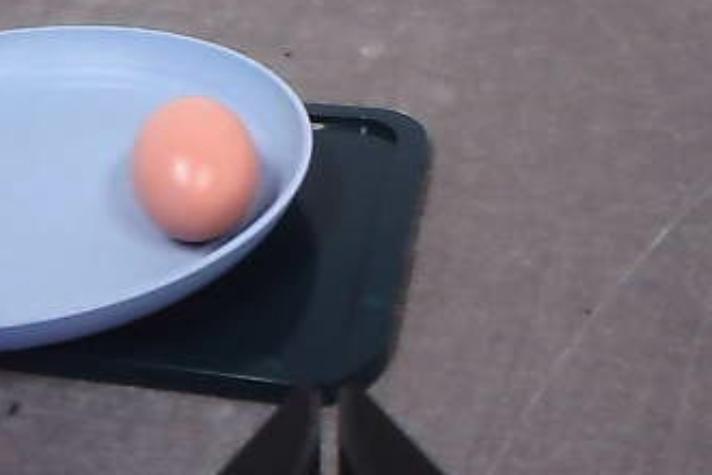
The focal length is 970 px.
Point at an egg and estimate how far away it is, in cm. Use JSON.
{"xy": [193, 160], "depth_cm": 31.7}
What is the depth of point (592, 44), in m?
0.49
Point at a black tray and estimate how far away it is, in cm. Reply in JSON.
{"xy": [303, 316], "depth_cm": 31.2}
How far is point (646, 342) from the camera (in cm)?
30.7
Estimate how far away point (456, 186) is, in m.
0.38
